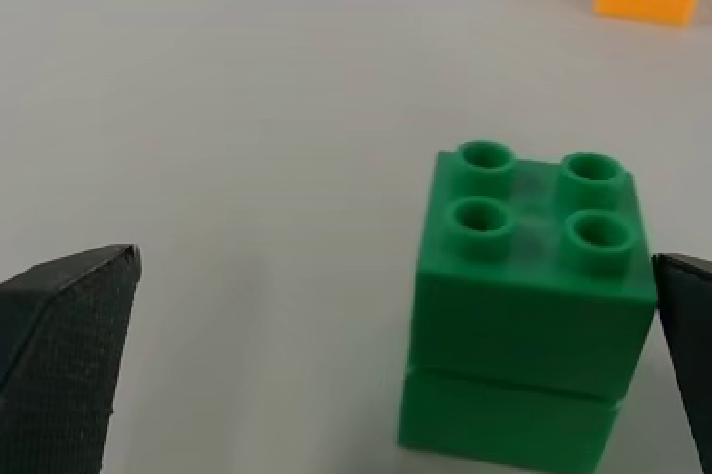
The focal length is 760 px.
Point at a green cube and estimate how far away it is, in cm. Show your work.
Position in the image: (530, 311)
Opposite edges: (422, 247), (654, 286)
Span in the image = sqrt((654 - 422)^2 + (286 - 247)^2) = 235 px
True span ≈ 3.0 cm
Distance = focal length * true span / span in the image = 760 * 3.0 / 235 = 9.7 cm
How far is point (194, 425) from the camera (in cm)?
11.7
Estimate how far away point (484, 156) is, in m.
0.12
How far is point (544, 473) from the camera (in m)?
0.11
